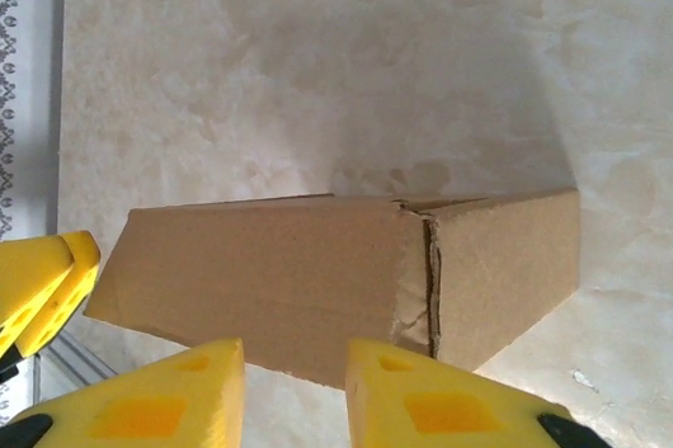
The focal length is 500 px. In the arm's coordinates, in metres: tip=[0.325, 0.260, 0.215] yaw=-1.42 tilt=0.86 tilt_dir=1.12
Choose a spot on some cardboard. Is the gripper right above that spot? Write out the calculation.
Cardboard: at (446, 279)
Where the gripper would land: (435, 305)
Offset right in the picture ≈ 0.000 m
Offset up in the picture ≈ 0.006 m
Picture right, in the arm's axes = (cos(yaw), sin(yaw)) = (cos(-1.42), sin(-1.42)) = (0.150, -0.989)
Picture up, in the arm's axes = (-sin(yaw), cos(yaw)) = (0.989, 0.150)
Move = offset right × picture right + offset up × picture up = 0.000 × (0.150, -0.989) + 0.006 × (0.989, 0.150) = (0.006, 0.001) m
New position = tip + move = (0.325, 0.260) + (0.006, 0.001) = (0.331, 0.261) m
Length of the move = √(0.006² + 0.001²) = 0.006 m
Lined up (within 0.02 m)? 0.006 < 0.02, so yes
